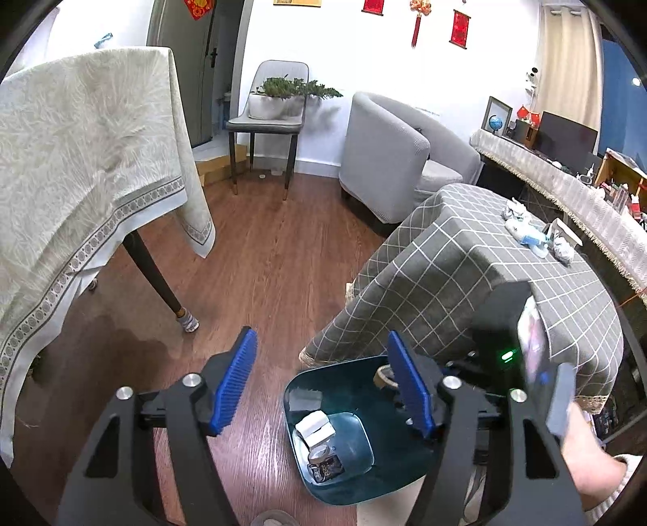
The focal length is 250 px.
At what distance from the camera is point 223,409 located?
68 mm

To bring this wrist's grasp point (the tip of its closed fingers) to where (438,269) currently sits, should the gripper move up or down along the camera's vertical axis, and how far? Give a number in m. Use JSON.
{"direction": "up", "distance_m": 0.033}

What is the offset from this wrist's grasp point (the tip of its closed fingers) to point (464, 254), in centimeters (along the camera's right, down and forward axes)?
(16.9, -5.1, 12.9)

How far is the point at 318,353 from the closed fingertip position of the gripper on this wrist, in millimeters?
397

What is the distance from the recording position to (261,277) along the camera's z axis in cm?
88.4

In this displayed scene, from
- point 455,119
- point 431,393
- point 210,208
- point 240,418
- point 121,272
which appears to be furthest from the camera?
point 455,119

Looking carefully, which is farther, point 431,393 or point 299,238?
point 299,238

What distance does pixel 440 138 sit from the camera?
125.8 cm

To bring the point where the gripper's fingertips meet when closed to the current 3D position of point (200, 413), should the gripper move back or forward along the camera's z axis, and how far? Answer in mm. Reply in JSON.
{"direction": "back", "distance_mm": 70}

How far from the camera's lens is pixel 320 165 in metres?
1.651

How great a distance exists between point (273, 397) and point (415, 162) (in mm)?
964

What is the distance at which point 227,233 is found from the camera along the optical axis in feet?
3.434

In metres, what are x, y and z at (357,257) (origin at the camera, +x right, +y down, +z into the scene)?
(0.155, -0.047, 1.059)

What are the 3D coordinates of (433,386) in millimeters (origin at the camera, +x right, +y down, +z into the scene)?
(41, 43, 77)

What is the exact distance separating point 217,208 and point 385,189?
2.782ft

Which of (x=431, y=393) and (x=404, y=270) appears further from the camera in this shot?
(x=404, y=270)

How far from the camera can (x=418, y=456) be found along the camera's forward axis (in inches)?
13.14

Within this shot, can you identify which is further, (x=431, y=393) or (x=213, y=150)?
(x=213, y=150)

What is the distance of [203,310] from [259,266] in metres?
0.283

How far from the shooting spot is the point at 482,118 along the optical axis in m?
1.314

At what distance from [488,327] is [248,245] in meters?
0.992

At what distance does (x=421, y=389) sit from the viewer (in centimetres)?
7.6

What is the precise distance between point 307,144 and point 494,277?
64.29 inches

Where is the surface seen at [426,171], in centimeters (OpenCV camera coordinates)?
(50.9, -46.9, 106.7)

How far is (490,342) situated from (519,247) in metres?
0.276

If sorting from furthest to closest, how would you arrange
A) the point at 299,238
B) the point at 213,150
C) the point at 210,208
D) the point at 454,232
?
1. the point at 213,150
2. the point at 210,208
3. the point at 299,238
4. the point at 454,232

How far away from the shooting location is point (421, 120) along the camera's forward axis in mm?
1304
